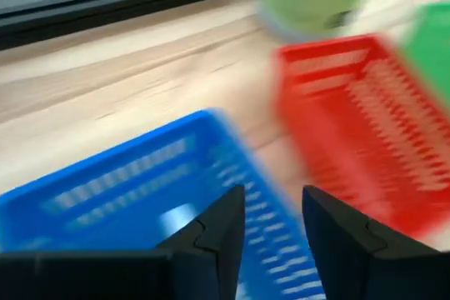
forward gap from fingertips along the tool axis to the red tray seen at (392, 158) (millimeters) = 118
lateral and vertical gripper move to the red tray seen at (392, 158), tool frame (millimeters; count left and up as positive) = -111, -28
